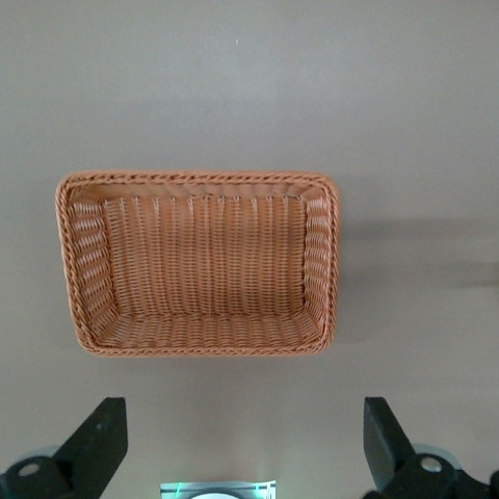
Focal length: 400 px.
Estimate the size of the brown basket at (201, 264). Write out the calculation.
Physical size ~ 33.9 cm
Opposite edges: (63, 264), (338, 264)
Size in pixels = 338 - 63 = 275 px
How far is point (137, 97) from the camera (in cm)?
50.3
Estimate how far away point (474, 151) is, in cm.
53.7
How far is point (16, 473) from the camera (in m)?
0.102
